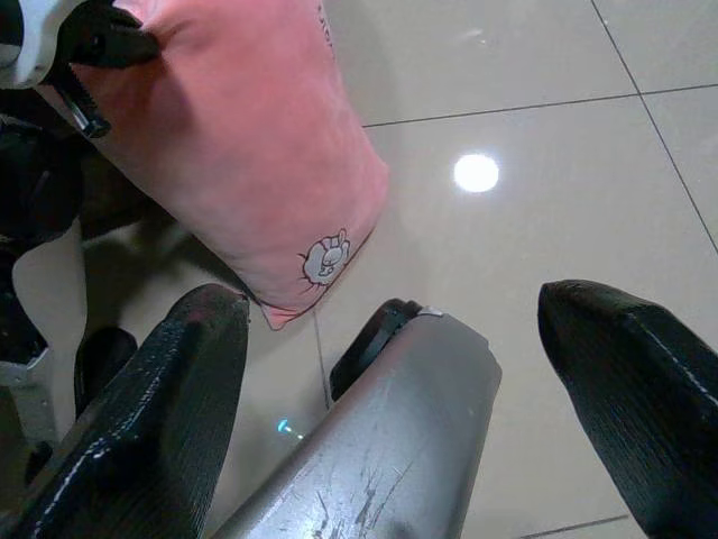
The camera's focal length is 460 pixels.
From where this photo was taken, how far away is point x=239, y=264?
Roughly 449 millimeters from the viewpoint.
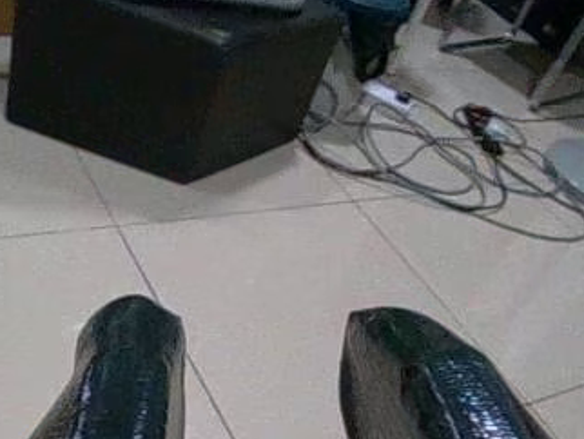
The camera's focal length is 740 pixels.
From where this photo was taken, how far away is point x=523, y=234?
Roughly 1592 millimeters from the viewpoint.
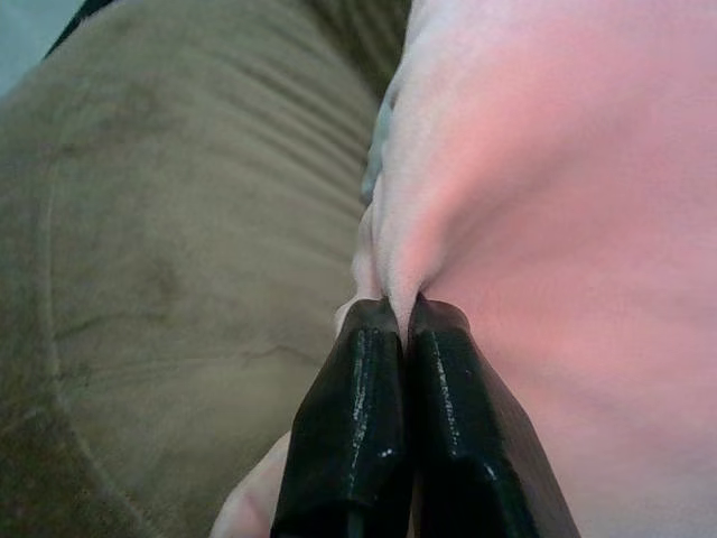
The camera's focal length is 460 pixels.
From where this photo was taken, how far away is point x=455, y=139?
Roughly 98 millimeters from the viewpoint.
